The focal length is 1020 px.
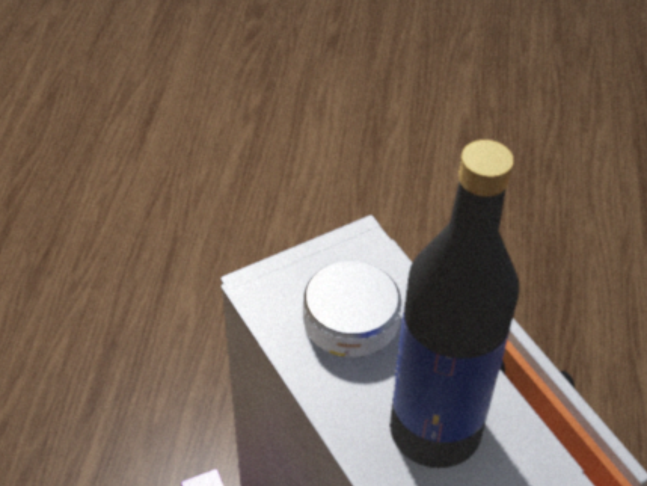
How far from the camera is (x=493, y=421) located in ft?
2.713

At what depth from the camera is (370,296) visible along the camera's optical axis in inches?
34.13

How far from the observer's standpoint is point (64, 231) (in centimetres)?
158.4

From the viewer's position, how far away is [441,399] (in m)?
0.725

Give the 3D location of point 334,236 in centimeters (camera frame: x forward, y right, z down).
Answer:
(95.9, 1.0, -0.6)

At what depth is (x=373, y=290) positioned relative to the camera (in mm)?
871

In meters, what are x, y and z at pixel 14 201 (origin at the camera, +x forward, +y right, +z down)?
(1.625, -0.490, -0.066)

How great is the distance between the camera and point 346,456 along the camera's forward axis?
2.636 ft

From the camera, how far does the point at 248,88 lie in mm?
1819

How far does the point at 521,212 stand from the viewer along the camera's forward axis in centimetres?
162.9

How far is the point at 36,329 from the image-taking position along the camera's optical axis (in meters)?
1.458
